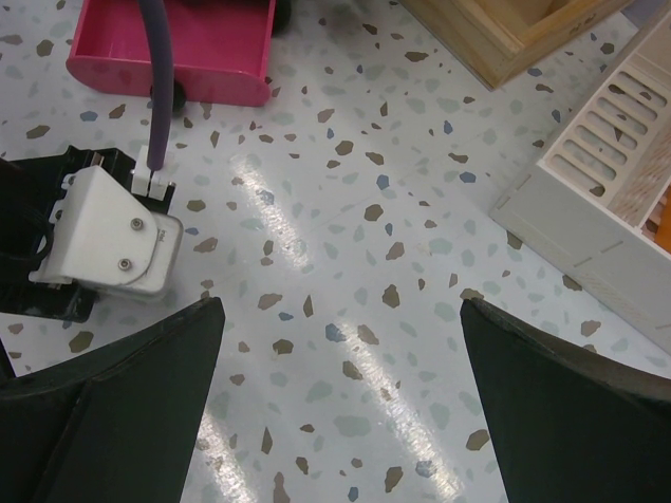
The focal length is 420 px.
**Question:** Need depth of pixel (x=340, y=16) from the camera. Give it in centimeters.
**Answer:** Approximately 45.0 centimeters.

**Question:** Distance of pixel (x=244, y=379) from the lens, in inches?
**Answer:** Approximately 12.6 inches.

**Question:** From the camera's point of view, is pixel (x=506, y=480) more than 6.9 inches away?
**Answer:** No.

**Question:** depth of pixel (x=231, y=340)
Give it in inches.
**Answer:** Approximately 12.9 inches.

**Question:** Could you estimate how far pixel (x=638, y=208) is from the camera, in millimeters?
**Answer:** Approximately 305 millimeters.

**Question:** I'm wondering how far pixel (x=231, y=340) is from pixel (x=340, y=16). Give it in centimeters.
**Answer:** Approximately 35.8 centimeters.

